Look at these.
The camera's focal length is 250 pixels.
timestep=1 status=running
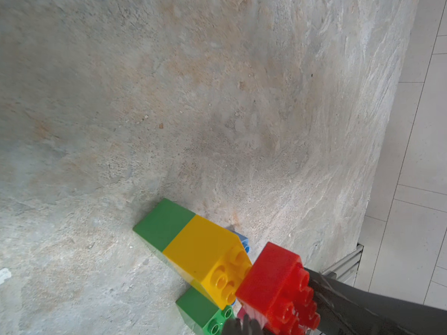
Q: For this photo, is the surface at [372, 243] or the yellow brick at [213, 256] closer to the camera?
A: The yellow brick at [213, 256]
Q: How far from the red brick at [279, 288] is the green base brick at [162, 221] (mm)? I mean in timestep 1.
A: 88 millimeters
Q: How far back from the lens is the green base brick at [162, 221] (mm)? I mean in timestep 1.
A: 169 millimeters
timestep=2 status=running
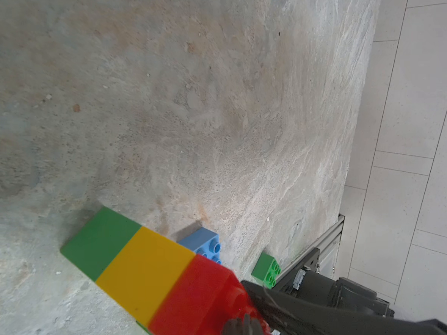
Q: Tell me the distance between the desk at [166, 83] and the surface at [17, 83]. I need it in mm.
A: 70 millimeters
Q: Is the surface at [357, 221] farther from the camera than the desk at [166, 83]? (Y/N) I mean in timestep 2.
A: Y
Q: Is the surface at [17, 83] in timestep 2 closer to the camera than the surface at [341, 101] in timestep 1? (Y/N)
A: Y
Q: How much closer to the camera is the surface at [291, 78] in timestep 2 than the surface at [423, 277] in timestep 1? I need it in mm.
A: 305 millimeters
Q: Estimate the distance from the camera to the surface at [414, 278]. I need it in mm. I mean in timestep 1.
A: 587 millimeters
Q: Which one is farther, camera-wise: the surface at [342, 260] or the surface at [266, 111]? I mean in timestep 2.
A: The surface at [342, 260]
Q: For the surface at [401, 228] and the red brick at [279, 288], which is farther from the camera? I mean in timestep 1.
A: The surface at [401, 228]
